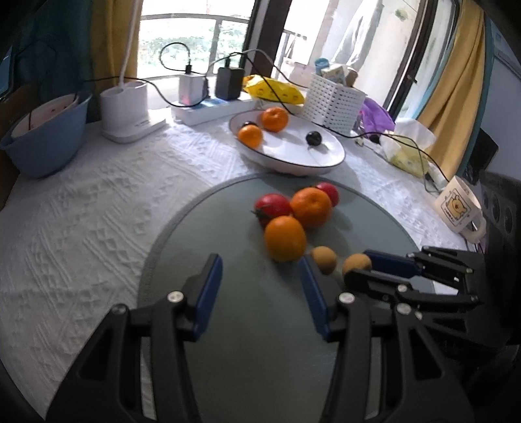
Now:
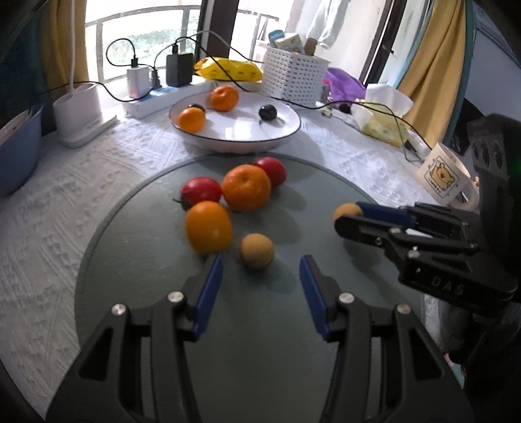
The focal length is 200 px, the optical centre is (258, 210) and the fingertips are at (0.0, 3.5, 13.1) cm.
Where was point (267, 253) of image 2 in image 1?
[333, 264]
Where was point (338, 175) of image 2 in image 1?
[373, 202]
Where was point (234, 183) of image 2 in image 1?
[305, 203]
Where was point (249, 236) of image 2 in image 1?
[317, 248]
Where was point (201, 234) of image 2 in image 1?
[282, 244]
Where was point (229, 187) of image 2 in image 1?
[300, 206]
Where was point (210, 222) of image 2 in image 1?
[290, 234]
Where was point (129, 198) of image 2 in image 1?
[197, 204]
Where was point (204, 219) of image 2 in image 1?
[284, 231]
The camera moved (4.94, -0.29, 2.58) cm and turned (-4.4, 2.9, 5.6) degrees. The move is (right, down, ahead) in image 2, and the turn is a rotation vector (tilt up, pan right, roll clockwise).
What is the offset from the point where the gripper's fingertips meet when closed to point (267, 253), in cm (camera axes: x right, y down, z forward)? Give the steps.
Match in image 1: (333, 264)
Lens distortion: too large to triangulate
Depth ≈ 13.0 cm
Right of the camera = (x − centre x) × depth ÷ focal length = (267 − 258) × 13.0 ÷ 200 = 0.6 cm
Down from the camera = (y − centre y) × depth ÷ focal length = (253 − 210) × 13.0 ÷ 200 = 2.8 cm
From the fingertips = (right, down, depth) − fingertips = (0.6, 2.8, 13.0) − (0.0, 3.5, 13.1) = (0.6, -0.7, -0.1) cm
Is that point where the fingertips would close? yes
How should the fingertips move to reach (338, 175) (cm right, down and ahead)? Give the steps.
Match in image 1: (373, 202)
Lens distortion: too large to triangulate
Depth ≈ 23.1 cm
Right of the camera ≈ 9.9 cm
Down from the camera ≈ -4.3 cm
From the fingertips = (right, down, depth) − fingertips = (9.9, -4.3, 23.1) − (0.0, 3.5, 13.1) = (9.9, -7.8, 10.0) cm
Is that point where the fingertips would close? no
